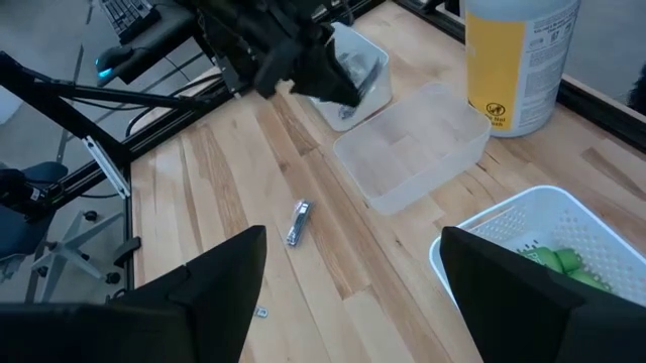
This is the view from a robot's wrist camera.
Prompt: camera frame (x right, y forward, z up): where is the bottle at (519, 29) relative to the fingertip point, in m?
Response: (0.187, 0.215, 0.173)

